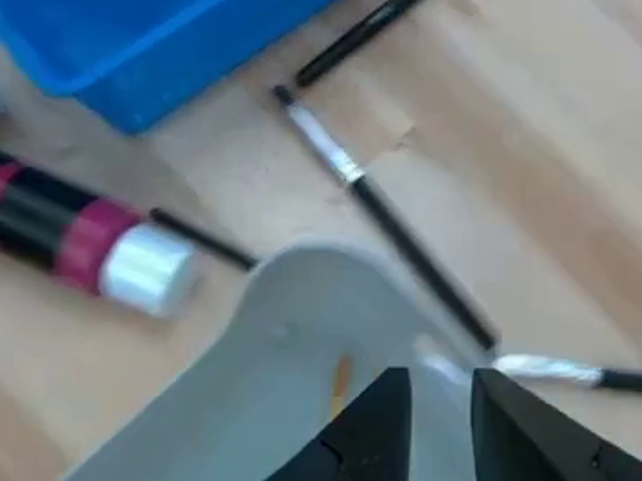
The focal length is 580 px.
When the blue square rack at (185,27) is dragged toward the photo's centre, which side of it leads, right or left? Return JSON.
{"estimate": "right"}
If this photo were placed immediately to the right of another photo, would the white cap at (149,262) be closer to the join than to this photo's outer edge? Return JSON.
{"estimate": "yes"}
Is the blue square rack at (185,27) most distant from the right or left edge of the photo? Return JSON.
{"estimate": "right"}
